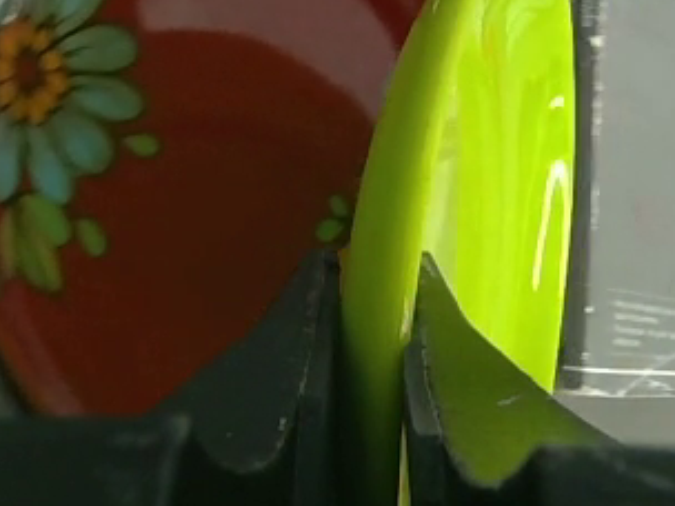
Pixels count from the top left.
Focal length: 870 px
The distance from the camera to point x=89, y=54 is 6.5 inches.
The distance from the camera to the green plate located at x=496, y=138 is 7.8 inches.
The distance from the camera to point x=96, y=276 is 6.7 inches.
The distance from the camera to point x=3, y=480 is 1.4 inches.
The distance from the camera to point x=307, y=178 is 8.1 inches.
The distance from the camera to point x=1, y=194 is 6.0 inches.
